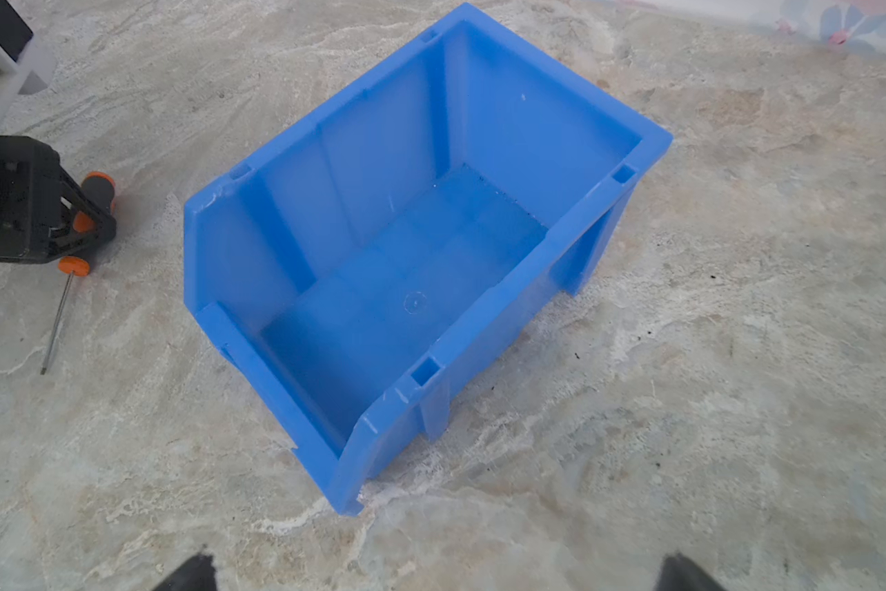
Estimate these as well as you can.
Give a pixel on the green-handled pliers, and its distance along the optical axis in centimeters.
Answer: I can't find the green-handled pliers in this picture.
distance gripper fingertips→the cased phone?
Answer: I don't see the cased phone anywhere in the frame.
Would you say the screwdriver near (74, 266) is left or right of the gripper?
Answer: For the screwdriver near (74, 266), it's left.
